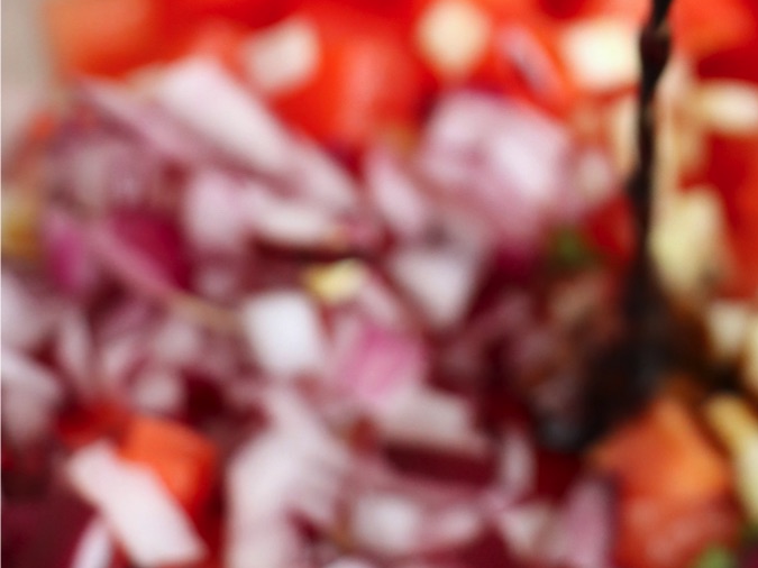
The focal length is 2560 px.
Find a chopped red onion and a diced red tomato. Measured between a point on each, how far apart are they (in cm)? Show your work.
Chopped red onion: at (134, 507), depth ≈ 19.9 cm
Diced red tomato: at (667, 500), depth ≈ 21.2 cm
Difference in the image plane ≈ 4.2 cm
Depth difference = 21.2 - 19.9 = 1.3 cm
Total distance = sqrt(difference in the image plane^2 + depth difference^2) = sqrt(4.2^2 + 1.3^2) = 4.4 cm
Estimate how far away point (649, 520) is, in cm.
21.2
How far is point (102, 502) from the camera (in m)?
0.20
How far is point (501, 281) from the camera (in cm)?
22.6
